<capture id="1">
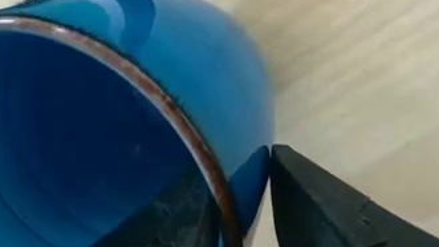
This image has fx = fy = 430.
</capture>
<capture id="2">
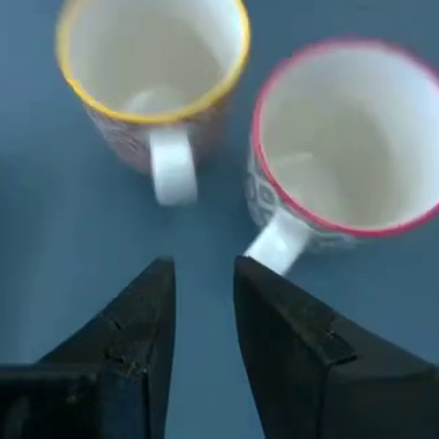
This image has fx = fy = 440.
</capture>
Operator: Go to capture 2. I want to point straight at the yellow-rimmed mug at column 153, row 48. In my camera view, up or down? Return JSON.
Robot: {"estimate": "up"}
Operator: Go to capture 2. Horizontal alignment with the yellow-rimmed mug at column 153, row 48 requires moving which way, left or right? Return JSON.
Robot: {"estimate": "left"}
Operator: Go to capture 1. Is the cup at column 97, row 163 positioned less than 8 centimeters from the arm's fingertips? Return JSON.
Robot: {"estimate": true}
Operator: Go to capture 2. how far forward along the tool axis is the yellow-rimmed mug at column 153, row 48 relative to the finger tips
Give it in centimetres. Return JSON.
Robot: {"estimate_cm": 14.3}
